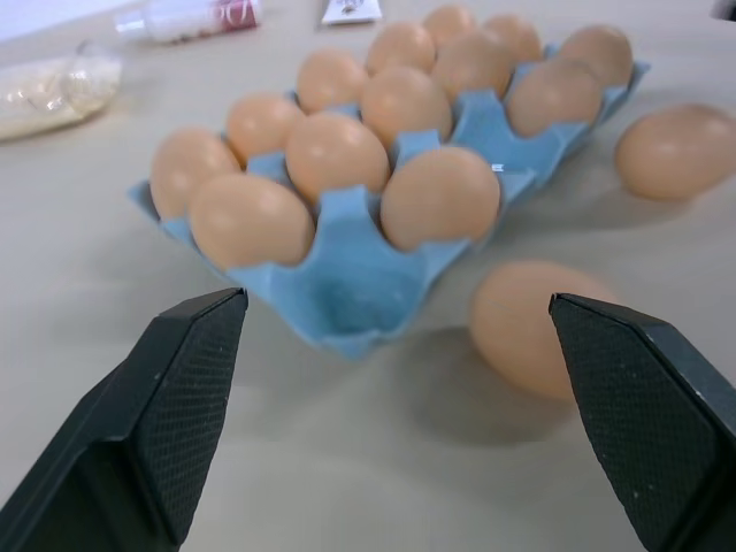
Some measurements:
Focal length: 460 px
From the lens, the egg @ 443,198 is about 6 inches away.
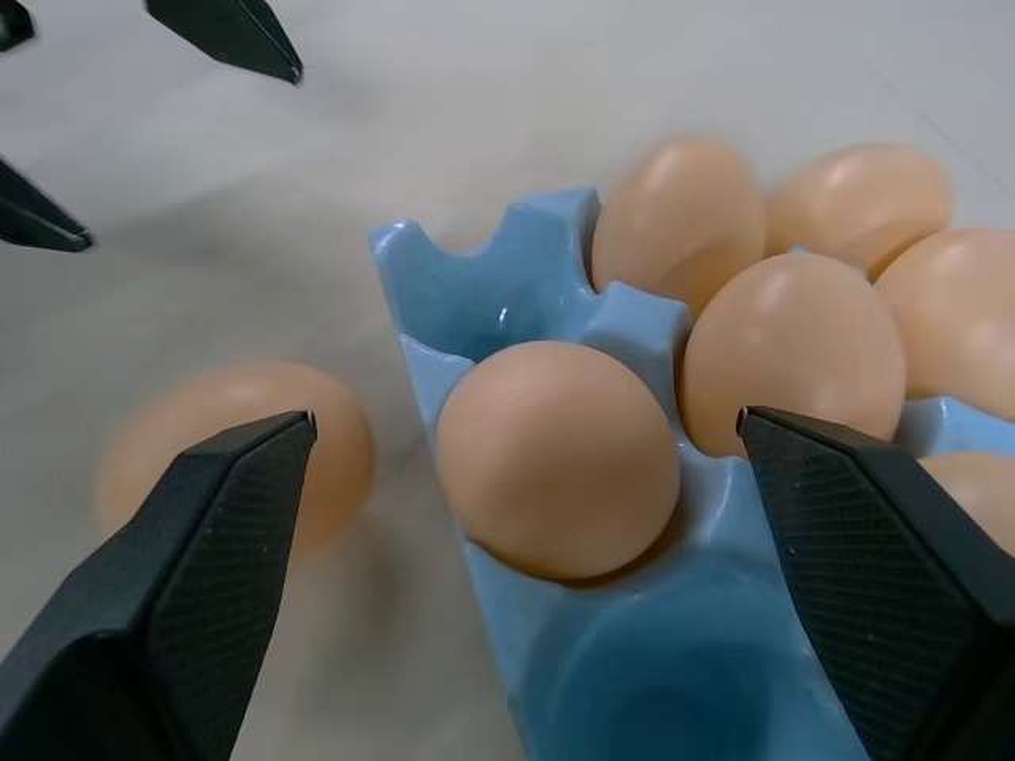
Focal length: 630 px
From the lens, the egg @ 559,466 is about 4 inches away.
